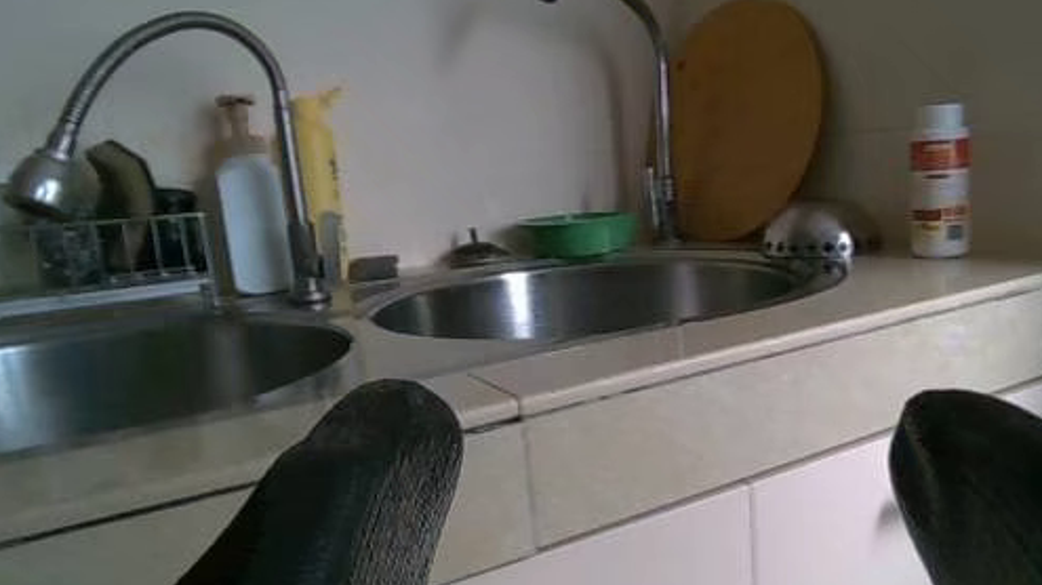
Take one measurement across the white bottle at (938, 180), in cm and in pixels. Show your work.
True size ~ 4.7 cm
Edge pixels: (912, 180), (969, 180)
Size in pixels = 969 - 912 = 57 px
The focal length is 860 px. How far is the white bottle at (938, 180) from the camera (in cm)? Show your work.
Depth = focal length * true size / size in pixels = 860 * 4.7 / 57 = 70.9 cm
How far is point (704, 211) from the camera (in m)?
1.019
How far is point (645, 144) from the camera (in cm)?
110.8
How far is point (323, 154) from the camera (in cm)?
85.3
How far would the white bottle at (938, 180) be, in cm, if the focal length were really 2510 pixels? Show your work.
Depth = focal length * true size / size in pixels = 2510 * 4.7 / 57 = 207.0 cm
